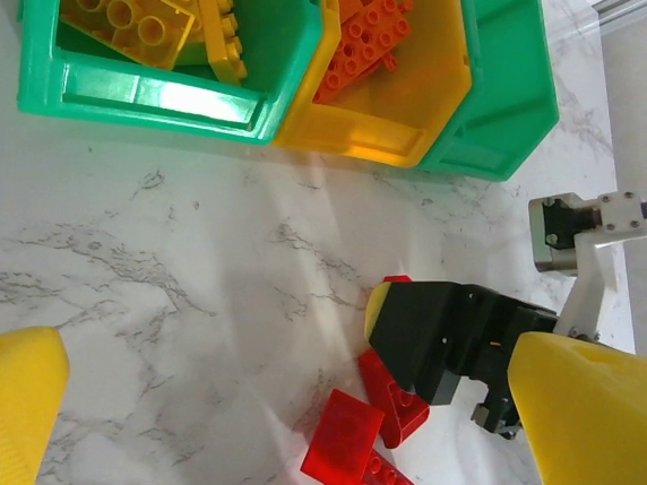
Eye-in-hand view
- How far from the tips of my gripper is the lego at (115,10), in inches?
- Approx. 7.2 inches.
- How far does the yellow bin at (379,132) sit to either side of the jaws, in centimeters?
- Right by 5.5 centimeters.
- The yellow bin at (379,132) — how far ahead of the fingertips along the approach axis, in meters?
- Approx. 0.198 meters.
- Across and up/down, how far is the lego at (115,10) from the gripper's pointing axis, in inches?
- Left by 3.2 inches; up by 2.2 inches.
